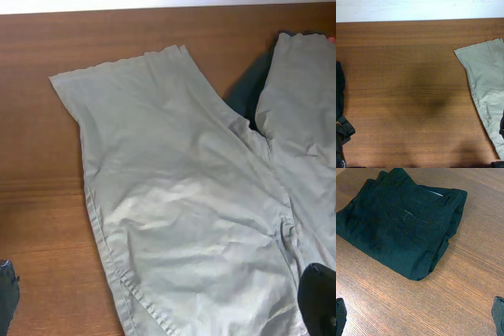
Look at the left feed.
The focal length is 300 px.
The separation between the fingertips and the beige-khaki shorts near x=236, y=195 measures thirty-two centimetres.
